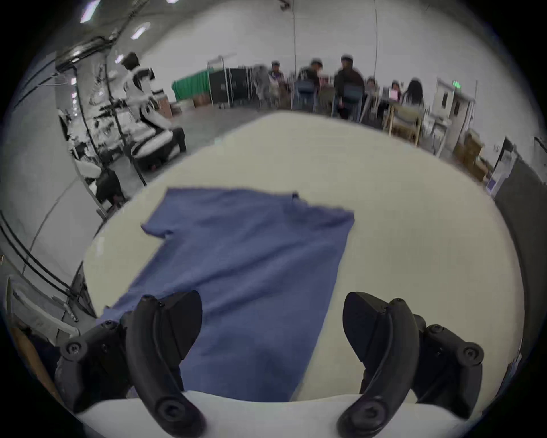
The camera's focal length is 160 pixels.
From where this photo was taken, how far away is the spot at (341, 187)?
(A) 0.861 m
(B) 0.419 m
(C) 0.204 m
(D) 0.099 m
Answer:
(B)
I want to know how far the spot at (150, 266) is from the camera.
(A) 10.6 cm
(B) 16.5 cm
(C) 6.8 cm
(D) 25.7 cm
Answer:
(D)
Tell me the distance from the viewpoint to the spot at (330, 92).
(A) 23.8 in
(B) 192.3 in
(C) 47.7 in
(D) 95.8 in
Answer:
(D)
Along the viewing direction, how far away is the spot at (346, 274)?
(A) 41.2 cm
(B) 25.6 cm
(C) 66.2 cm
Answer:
(B)
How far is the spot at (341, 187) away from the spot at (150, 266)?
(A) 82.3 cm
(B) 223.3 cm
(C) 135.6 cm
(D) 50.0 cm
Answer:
(D)
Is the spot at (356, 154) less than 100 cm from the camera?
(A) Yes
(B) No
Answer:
(A)
